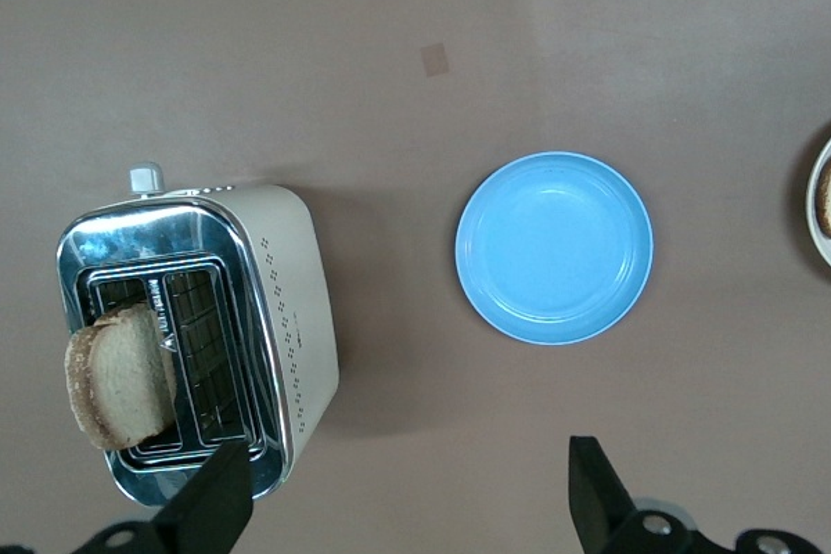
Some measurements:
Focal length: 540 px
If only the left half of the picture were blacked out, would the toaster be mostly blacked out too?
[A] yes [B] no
A
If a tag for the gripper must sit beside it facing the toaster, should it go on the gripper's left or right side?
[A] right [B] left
B
